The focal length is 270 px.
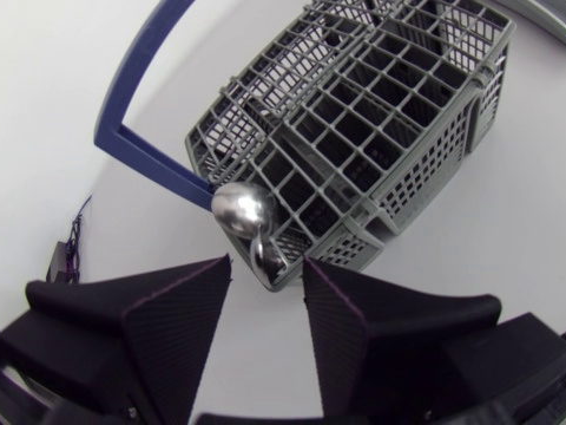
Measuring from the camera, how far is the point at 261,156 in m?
0.15

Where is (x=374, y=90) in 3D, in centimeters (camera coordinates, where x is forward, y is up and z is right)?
(12.6, 6.4, 4.9)

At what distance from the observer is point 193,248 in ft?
1.11

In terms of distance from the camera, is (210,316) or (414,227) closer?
(210,316)

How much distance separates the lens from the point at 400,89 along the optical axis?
0.12 metres

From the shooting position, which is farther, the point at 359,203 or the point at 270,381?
the point at 270,381

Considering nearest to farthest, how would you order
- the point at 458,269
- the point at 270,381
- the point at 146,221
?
the point at 458,269
the point at 270,381
the point at 146,221

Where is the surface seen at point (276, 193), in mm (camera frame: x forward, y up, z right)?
(141, 10, -3)

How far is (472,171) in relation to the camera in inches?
7.41

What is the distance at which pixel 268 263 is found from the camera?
0.13 meters

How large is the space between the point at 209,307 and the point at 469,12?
21.1cm

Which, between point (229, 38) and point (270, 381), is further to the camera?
point (229, 38)

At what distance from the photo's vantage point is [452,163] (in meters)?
0.17

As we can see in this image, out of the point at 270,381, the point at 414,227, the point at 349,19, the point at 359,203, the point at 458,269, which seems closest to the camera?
the point at 359,203

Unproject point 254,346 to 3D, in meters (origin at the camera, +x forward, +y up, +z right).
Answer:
(0.259, -0.143, -0.030)

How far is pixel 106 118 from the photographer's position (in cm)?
9.1

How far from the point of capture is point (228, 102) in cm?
18.7

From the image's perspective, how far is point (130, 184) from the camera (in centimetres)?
49.6

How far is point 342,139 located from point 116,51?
58.5 cm

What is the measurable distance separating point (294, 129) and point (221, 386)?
0.968 ft

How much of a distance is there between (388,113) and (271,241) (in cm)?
8.6

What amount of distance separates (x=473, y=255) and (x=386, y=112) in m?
0.14

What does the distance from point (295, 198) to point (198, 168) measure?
0.08 m
